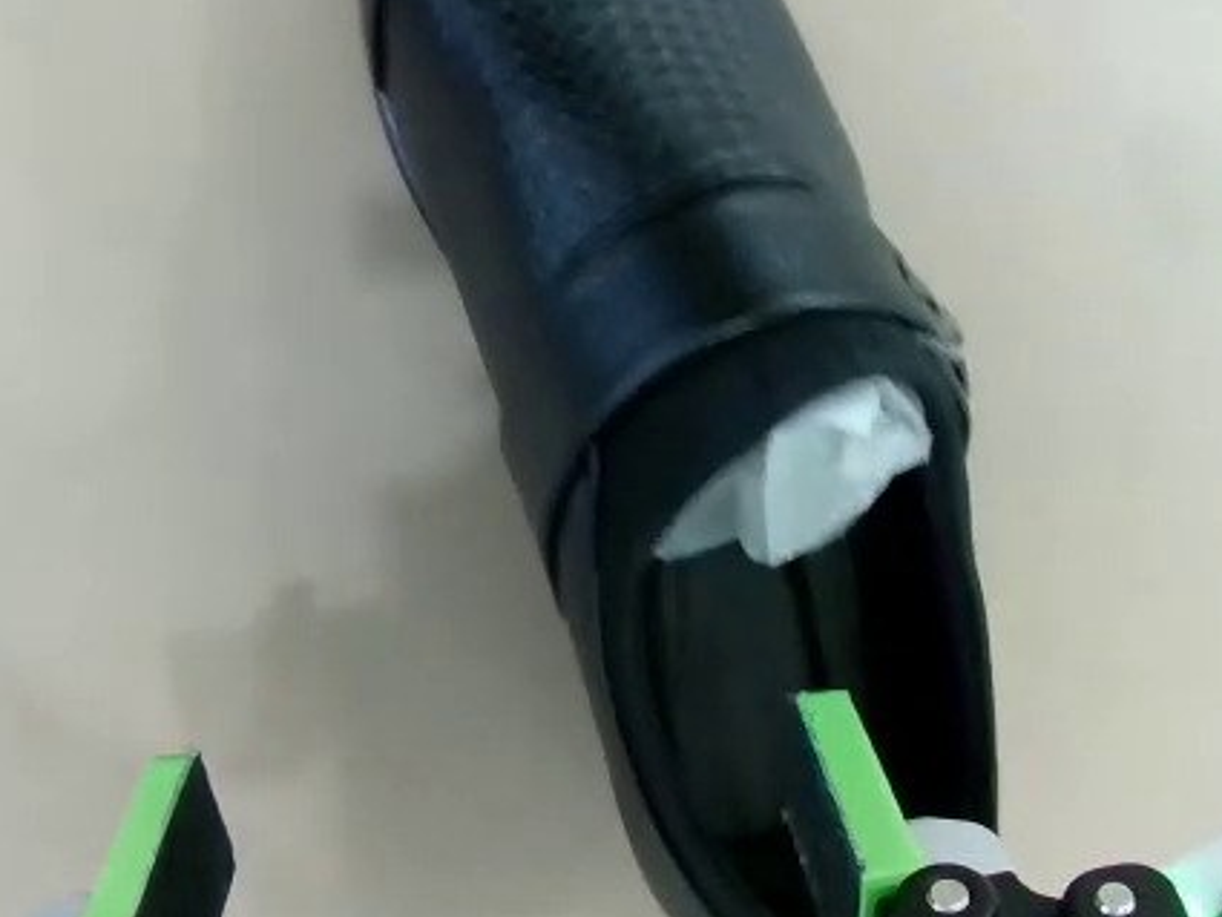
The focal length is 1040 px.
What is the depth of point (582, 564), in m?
0.15
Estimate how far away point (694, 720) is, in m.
0.15
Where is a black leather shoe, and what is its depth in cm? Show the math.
Position in the image: (613, 130)
Endpoints: (498, 400), (900, 261)
Size in the image = sqrt((900 - 498)^2 + (400 - 261)^2) = 425 px
Physical size ≈ 6.7 cm
Distance = focal length * physical size / size in the image = 1040 * 6.7 / 425 = 16.4 cm
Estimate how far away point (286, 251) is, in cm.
21.8
